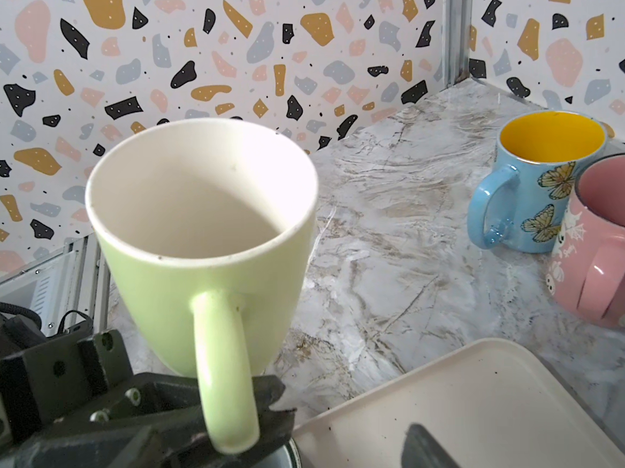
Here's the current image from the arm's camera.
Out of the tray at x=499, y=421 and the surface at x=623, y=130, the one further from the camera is the surface at x=623, y=130.
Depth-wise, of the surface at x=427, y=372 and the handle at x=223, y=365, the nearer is the handle at x=223, y=365.
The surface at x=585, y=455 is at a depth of 28cm.
